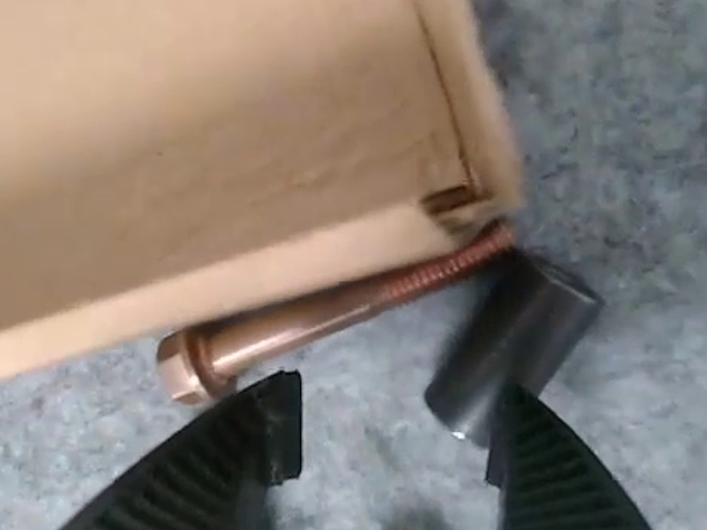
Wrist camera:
The difference in camera distance, the surface at (266, 362) minus the surface at (236, 468), is 48 millimetres.
The difference in camera distance, the surface at (174, 165) minus the surface at (541, 369), is 24 millimetres.
The difference in camera distance, the surface at (634, 341) minus the surface at (426, 233), is 61 millimetres.
